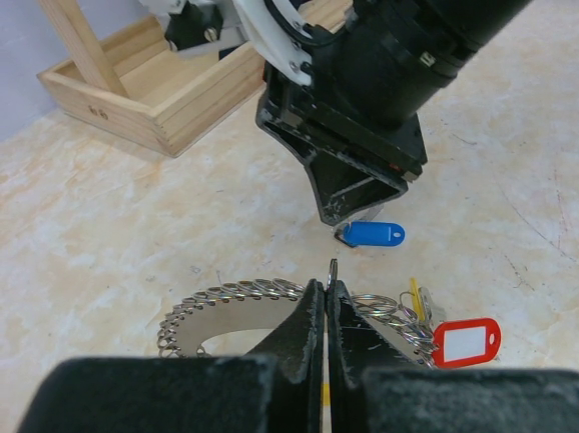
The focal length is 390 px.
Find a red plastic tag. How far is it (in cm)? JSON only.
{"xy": [466, 342], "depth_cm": 18.2}
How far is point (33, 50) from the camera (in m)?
0.498
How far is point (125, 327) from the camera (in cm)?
29.2
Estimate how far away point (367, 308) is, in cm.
16.8
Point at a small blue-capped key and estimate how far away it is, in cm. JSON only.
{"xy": [373, 234], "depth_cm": 30.4}
